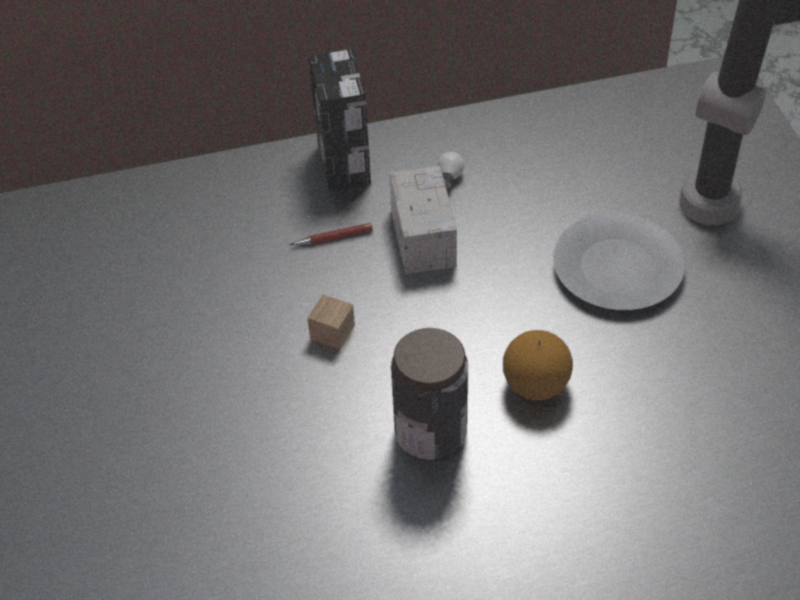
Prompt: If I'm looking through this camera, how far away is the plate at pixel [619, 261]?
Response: 1.70 m

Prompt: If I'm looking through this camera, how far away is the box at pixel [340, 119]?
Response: 1.71 m

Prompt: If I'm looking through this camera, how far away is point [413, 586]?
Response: 1.41 m

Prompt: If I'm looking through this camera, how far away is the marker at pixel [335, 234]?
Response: 1.73 m

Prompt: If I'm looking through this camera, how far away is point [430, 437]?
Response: 1.47 m

